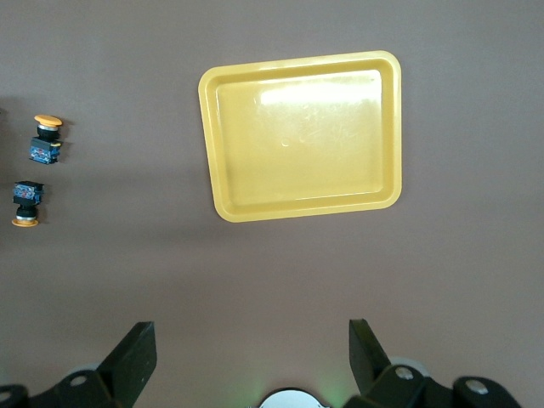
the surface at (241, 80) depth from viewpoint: 55.5 cm
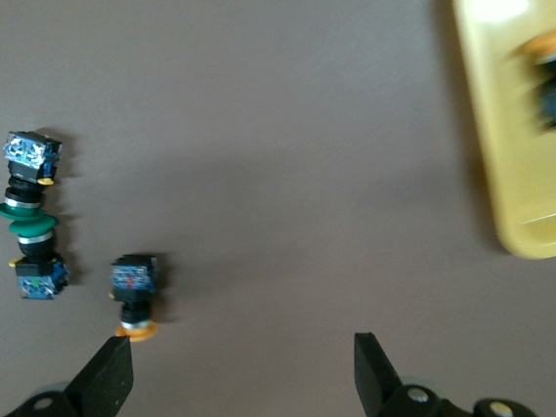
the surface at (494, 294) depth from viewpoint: 37.5 cm
